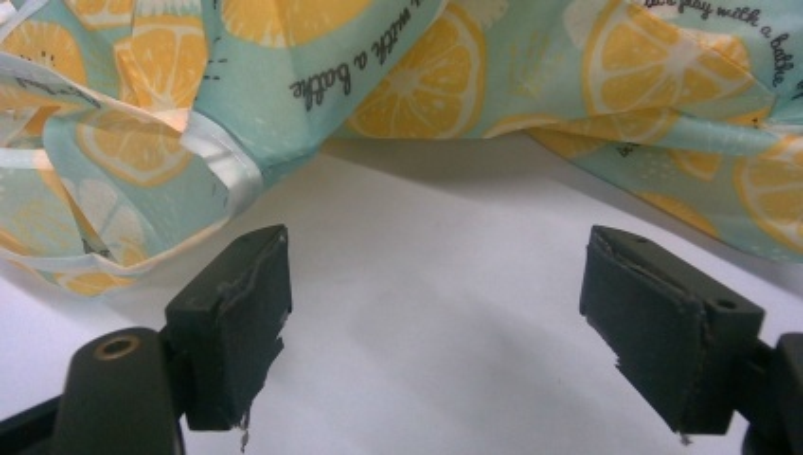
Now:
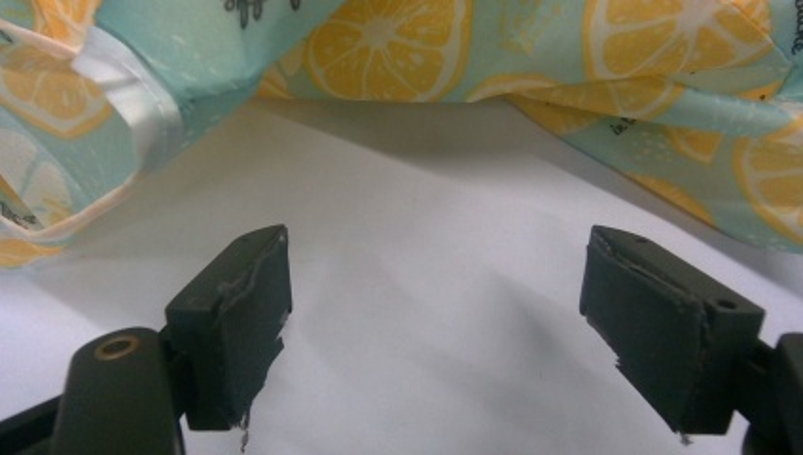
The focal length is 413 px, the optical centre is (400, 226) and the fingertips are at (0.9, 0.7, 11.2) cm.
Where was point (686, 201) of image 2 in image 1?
[691, 216]
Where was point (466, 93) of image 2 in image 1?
[484, 131]
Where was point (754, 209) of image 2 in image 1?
[755, 222]
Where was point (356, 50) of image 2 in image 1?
[386, 97]
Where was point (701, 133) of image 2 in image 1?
[701, 154]
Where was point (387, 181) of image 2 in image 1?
[415, 205]
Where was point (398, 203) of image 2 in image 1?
[425, 225]
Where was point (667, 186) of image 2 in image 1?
[673, 203]
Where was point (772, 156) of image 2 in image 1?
[770, 172]
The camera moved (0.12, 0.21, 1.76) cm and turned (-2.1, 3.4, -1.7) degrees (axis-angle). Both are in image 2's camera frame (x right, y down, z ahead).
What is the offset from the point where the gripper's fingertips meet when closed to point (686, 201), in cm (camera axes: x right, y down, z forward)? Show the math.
Same point in image 1: (691, 216)
Lens distortion: small
With the camera's turn undone = (691, 216) rotated by (2.1, -3.4, 1.7) degrees = (656, 209)
Parallax in x = 656 - 686 = -30 px
Pixels from centre = 656 - 400 = 256 px
Depth = (focal length · move right - pixels from centre · move ahead) / parallax = (413 · 0.12 - 256 · 1.76) / (-30) = (49.56 - 450.56) / (-30) = -401 / (-30) = 13.4 cm
Right of the camera = (x - centre x) · depth / focal length = (686 - 400) · 13.4 / 413 = 9.3 cm
Down from the camera = (y - centre y) · depth / focal length = (201 - 226) · 13.4 / 413 = -0.8 cm
Offset = (right, down, depth) - fingertips = (9.3, -0.8, 13.4) - (0.9, 0.7, 11.2) = (8.4, -1.5, 2.2) cm
Between the fingers? no
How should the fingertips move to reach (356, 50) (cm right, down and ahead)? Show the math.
Same point in image 1: (386, 97)
Lens distortion: small
With the camera's turn undone = (386, 97) rotated by (2.1, -3.4, 1.7) degrees = (365, 79)
Parallax in y = 79 - 50 = 29 px
Pixels from centre = 79 - 226 = -147 px
Depth = (focal length · move down - pixels from centre · move ahead) / parallax = (413 · 0.21 - (-147) · 1.76) / 29 = (86.73 - (-258.72)) / 29 = 345.45 / 29 = 11.9 cm
Right of the camera = (x - centre x) · depth / focal length = (356 - 400) · 11.9 / 413 = -1.3 cm
Down from the camera = (y - centre y) · depth / focal length = (50 - 226) · 11.9 / 413 = -5.1 cm
Offset = (right, down, depth) - fingertips = (-1.3, -5.1, 11.9) - (0.9, 0.7, 11.2) = (-2.2, -5.8, 0.7) cm
Between the fingers? no
